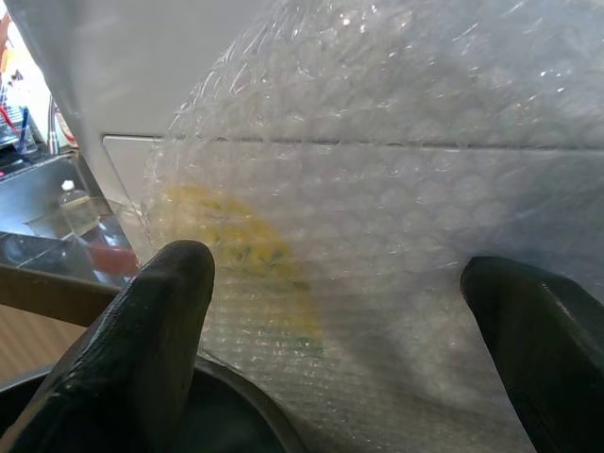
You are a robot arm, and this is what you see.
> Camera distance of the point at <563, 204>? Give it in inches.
3.3 inches
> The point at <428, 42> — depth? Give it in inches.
3.1 inches
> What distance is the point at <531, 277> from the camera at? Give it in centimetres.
7.6 centimetres
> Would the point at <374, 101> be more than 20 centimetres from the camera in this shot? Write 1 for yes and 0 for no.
0
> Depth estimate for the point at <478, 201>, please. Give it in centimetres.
9.2 centimetres
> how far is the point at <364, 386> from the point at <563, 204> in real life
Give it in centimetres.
11.7 centimetres
